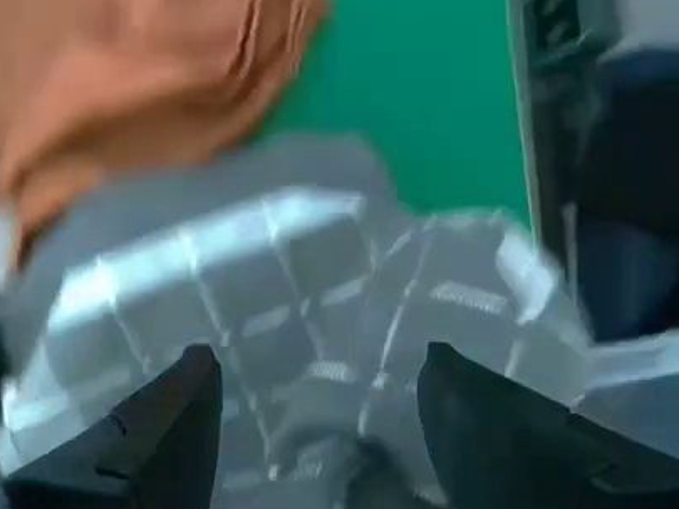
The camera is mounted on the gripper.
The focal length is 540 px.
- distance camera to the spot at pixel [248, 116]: 288 millimeters.
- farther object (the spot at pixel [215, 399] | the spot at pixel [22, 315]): The spot at pixel [22, 315].
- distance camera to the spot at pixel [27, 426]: 197 millimeters.
